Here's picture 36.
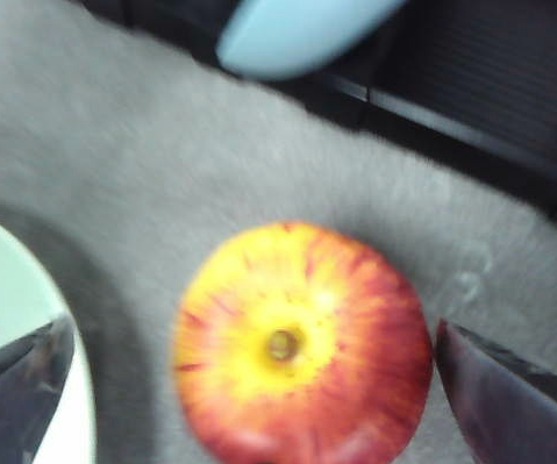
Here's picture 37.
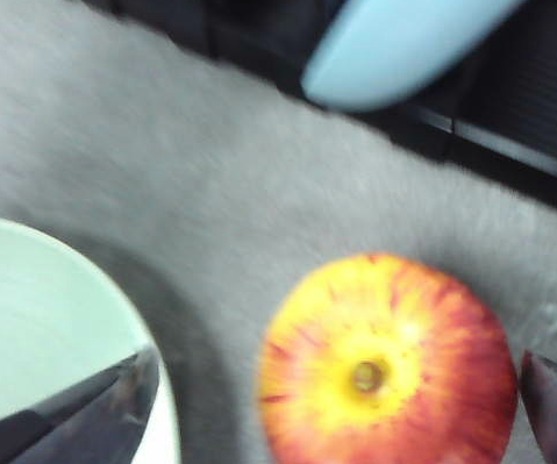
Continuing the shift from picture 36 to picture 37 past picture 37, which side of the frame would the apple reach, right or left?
right
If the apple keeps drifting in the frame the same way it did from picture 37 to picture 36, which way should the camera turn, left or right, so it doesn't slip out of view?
left
